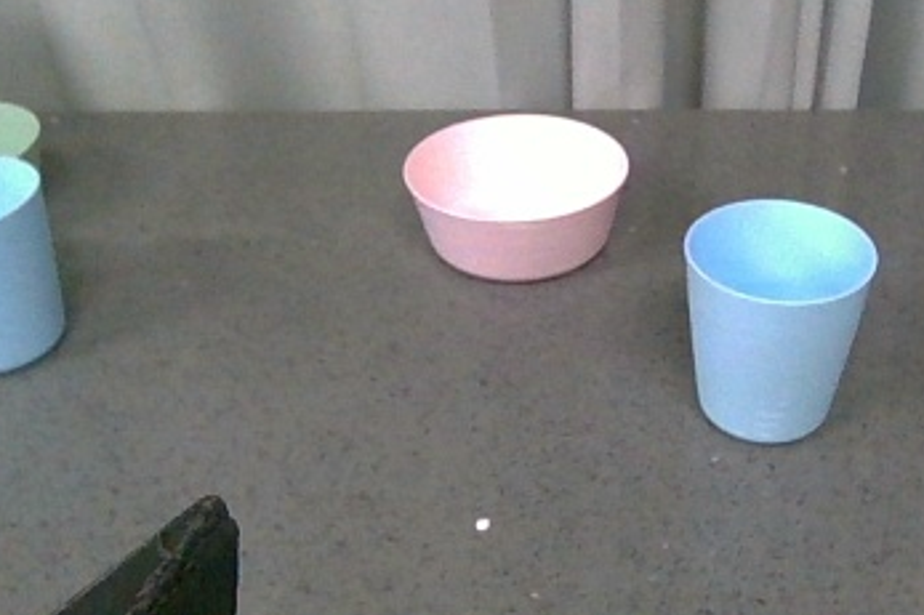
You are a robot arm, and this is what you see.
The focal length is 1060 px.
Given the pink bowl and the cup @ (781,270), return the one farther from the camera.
That would be the pink bowl.
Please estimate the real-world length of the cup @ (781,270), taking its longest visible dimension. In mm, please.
Roughly 105 mm.
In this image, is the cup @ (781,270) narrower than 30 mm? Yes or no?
No.
